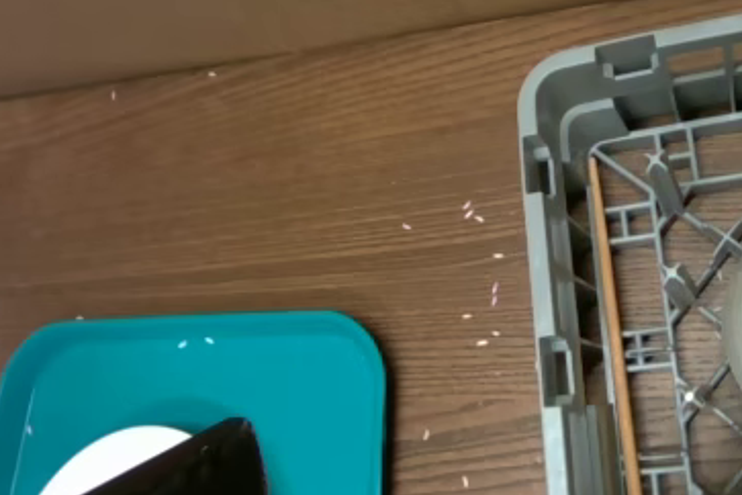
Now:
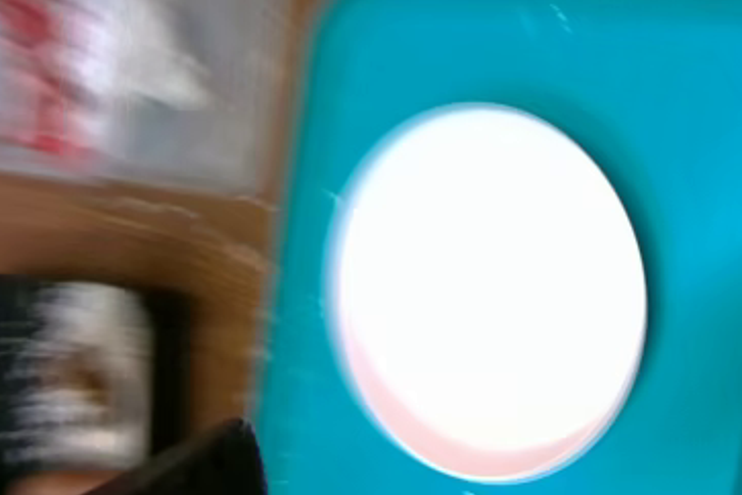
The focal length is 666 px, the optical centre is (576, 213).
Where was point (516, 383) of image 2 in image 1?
out of view
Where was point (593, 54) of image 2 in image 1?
[228, 369]
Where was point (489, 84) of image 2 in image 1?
[151, 403]
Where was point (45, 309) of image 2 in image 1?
out of view
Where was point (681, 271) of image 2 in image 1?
out of view
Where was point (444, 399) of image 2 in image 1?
out of view
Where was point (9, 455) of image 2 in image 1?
out of view
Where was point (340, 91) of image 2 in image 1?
[25, 424]
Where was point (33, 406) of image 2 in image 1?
out of view
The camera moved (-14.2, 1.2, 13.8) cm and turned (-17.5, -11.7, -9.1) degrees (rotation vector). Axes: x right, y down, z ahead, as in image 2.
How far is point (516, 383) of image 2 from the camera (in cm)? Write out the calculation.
Match in image 1: out of view, so can't triangulate
Depth ≈ 33.7 cm
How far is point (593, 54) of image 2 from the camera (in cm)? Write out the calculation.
Match in image 1: (228, 369)
Lens distortion: small
Corrected for the turn = (228, 369) rotated by (17.5, 11.7, 9.1) degrees = (387, 117)
Shift in x = 387 − 593 = -206 px
Pixels from centre = 387 − 576 = -189 px
Depth = (focal length × move right − pixels from centre × move ahead) / shift = (666 × (-14.2) − (-189) × 13.8) / (-206) = (-9457.2 − (-2608.2)) / (-206) = -6849 / (-206) = 33.2 cm
